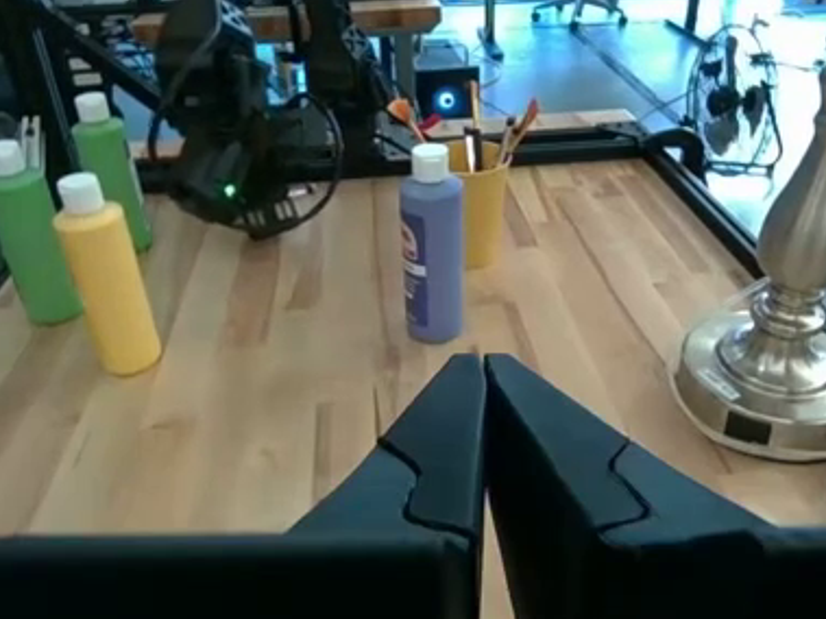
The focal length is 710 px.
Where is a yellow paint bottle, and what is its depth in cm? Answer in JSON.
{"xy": [90, 223], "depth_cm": 50.2}
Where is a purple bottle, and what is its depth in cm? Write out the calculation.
Location: (434, 208)
Edge pixels: (404, 243), (463, 243)
Span in the image = 463 - 404 = 59 px
True span ≈ 4.6 cm
Distance from the camera = focal length × true span / span in the image = 710 × 4.6 / 59 = 55.4 cm
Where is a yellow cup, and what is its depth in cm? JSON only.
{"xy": [487, 184], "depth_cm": 64.0}
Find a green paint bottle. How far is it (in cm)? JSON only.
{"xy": [18, 199], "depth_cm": 57.0}
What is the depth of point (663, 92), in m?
3.403
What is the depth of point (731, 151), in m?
2.592
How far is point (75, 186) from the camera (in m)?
0.500
